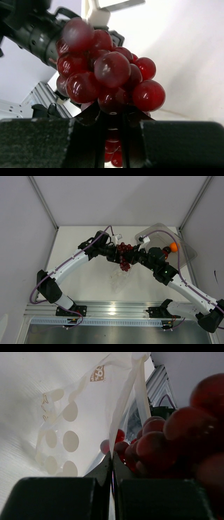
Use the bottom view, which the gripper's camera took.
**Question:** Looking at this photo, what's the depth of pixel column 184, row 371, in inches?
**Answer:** About 24.5 in

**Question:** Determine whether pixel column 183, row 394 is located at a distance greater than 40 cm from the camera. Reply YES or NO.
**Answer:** YES

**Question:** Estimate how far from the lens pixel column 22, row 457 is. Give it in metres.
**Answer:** About 0.293 m

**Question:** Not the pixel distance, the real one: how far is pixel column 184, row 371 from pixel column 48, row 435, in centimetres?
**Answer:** About 63.8 cm

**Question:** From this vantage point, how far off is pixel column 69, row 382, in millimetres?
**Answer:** About 346 mm

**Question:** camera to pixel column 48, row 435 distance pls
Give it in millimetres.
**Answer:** About 331 mm

